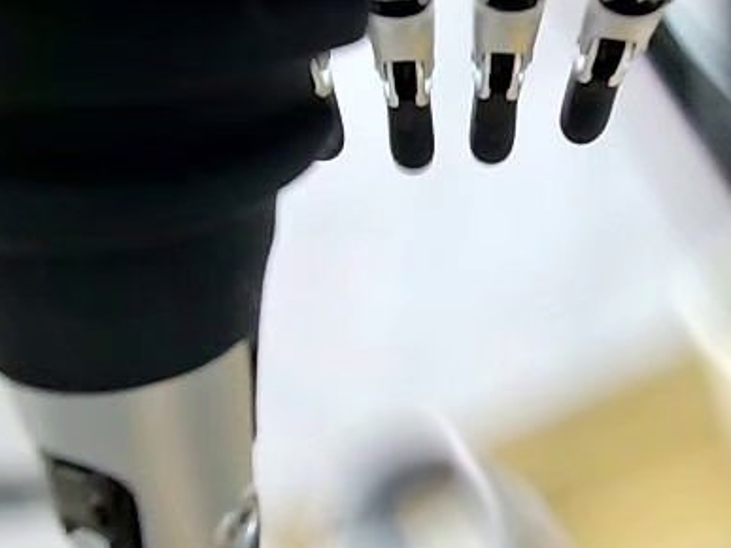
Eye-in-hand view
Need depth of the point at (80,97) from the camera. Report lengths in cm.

About 4.3 cm

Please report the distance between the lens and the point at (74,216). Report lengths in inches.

About 1.8 in

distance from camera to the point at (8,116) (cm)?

About 4.3 cm

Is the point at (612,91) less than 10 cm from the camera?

No

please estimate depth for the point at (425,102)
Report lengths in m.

About 0.165 m

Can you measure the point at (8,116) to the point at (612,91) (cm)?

About 13.6 cm

